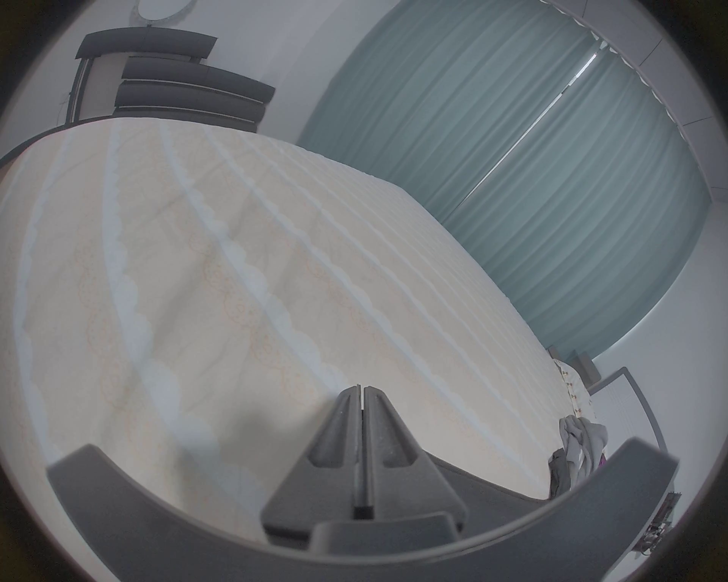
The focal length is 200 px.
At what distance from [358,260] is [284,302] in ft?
0.375

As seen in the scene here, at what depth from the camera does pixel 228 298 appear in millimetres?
108

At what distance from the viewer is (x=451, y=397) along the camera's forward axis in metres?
0.168

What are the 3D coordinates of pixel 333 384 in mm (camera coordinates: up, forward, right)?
(-59, 115, -19)

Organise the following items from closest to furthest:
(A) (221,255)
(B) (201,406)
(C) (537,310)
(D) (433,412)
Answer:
(B) (201,406)
(A) (221,255)
(D) (433,412)
(C) (537,310)

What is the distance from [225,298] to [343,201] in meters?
0.281

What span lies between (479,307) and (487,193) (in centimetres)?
114.5

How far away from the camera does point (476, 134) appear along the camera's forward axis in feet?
3.311

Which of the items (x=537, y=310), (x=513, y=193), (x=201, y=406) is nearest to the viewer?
(x=201, y=406)

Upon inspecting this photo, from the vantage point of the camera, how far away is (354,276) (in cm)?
20.0

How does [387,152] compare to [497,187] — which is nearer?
[497,187]

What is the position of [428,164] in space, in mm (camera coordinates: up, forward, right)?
(925, 1241, 477)

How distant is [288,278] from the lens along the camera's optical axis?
0.485 feet

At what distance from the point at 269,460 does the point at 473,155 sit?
1636mm

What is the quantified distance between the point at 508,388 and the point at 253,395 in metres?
0.354

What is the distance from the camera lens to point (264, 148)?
11.82 inches

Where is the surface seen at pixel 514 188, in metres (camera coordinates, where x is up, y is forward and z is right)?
(0.681, 1.015, 1.011)

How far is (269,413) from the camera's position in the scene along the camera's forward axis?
0.084 metres

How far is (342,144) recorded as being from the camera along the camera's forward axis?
151.8 centimetres

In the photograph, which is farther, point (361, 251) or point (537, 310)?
point (537, 310)

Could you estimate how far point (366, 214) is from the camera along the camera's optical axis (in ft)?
1.145

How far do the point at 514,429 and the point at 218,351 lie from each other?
0.347 meters

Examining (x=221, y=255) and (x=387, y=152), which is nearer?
(x=221, y=255)
